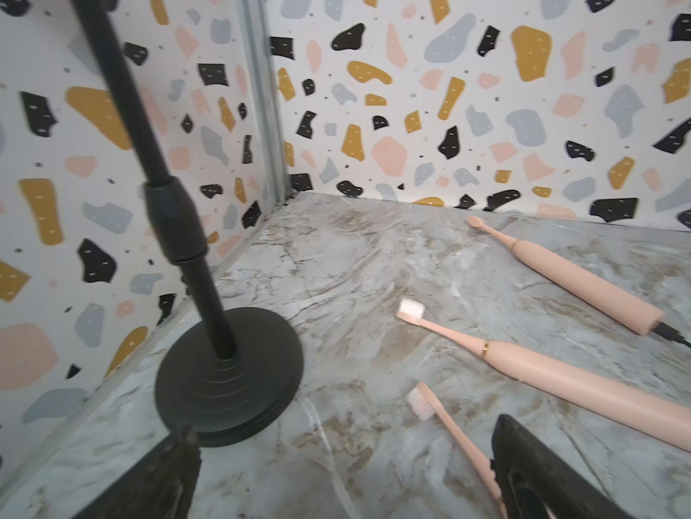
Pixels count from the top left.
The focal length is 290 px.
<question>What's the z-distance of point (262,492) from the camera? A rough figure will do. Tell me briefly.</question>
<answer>Around 0.17 m.</answer>
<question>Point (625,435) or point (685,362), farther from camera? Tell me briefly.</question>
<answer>I'd go with point (685,362).</answer>
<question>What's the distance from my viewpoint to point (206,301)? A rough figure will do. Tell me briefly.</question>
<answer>0.19 m, roughly.</answer>
